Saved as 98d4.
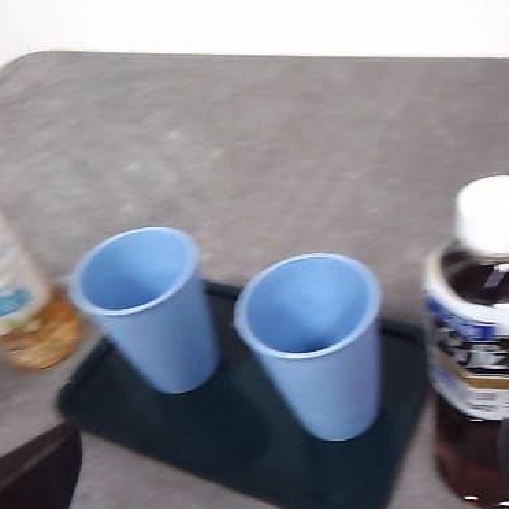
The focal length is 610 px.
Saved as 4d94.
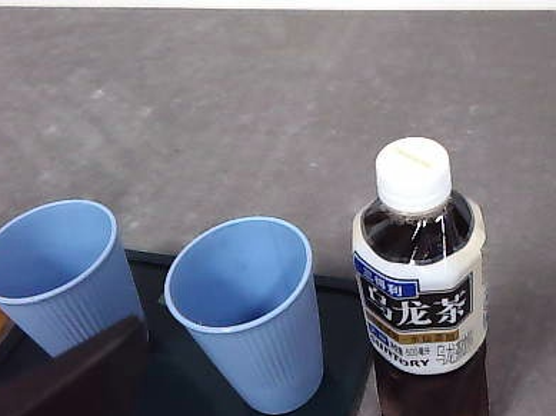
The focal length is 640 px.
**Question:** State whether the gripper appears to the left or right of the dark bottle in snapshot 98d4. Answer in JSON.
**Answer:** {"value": "left"}

